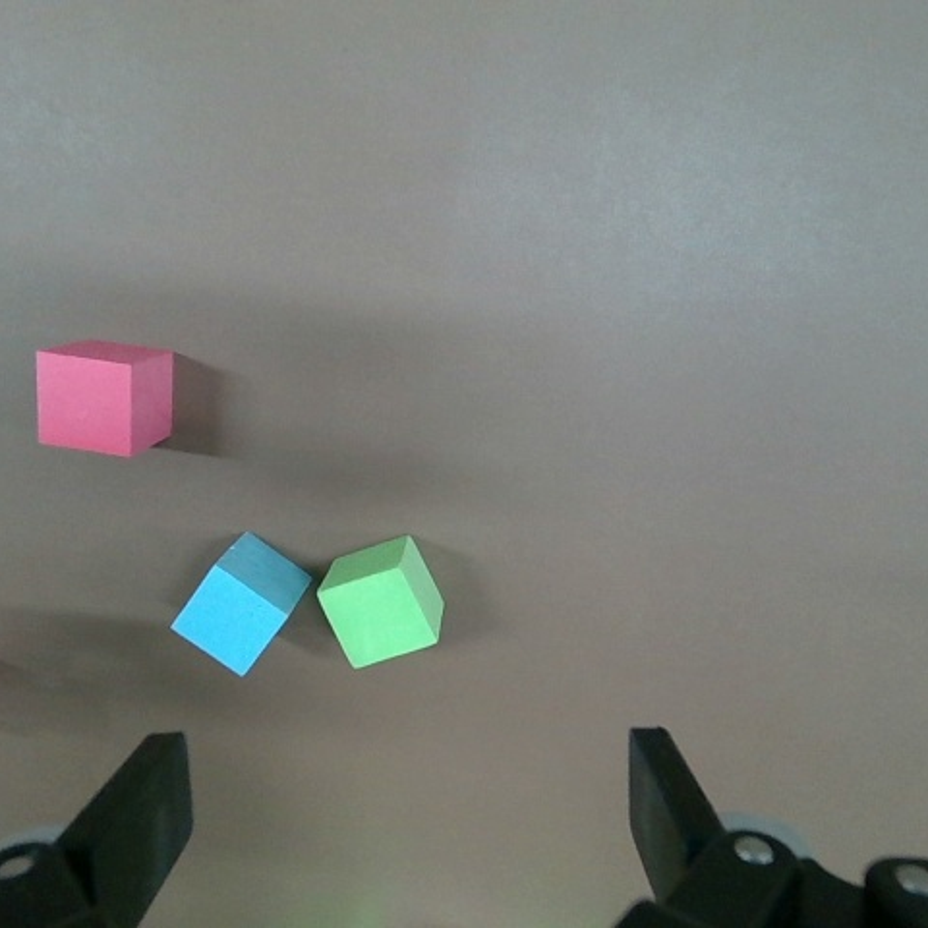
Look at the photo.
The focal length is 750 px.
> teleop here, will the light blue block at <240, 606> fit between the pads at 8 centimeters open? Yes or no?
yes
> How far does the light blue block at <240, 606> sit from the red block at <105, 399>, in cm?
15.4 centimeters
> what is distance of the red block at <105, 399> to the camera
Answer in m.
0.454 meters
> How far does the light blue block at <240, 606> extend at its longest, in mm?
82 millimeters
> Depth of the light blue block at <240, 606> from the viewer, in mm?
485 millimeters
